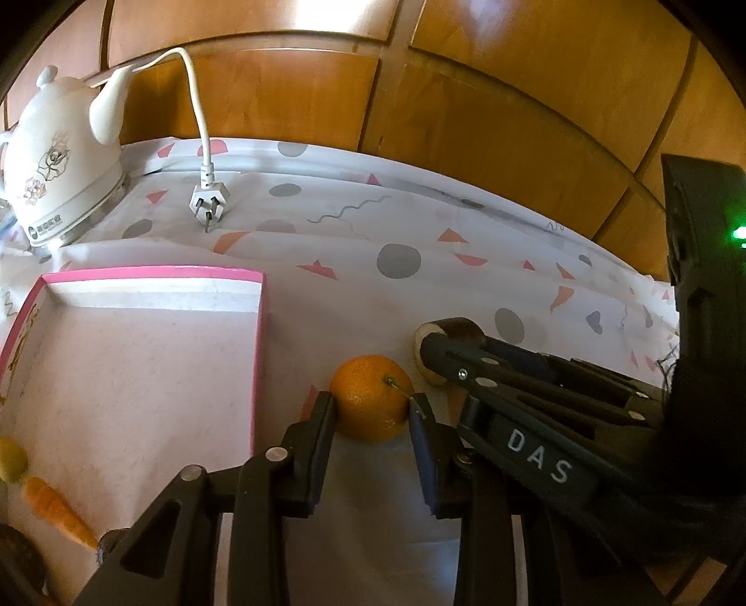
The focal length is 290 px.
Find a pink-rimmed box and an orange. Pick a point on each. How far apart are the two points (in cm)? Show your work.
Pink-rimmed box: at (128, 371), depth ≈ 11.1 cm
Orange: at (371, 409), depth ≈ 11.4 cm
Difference across the image ≈ 13.0 cm
Depth difference = 11.4 − 11.1 = 0.3 cm
Total distance = √(difference across the image² + depth difference²) = √(13.0² + 0.3²) = 13.0 cm
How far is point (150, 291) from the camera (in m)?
0.13
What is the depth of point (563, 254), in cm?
30.8
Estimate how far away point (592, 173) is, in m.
0.26
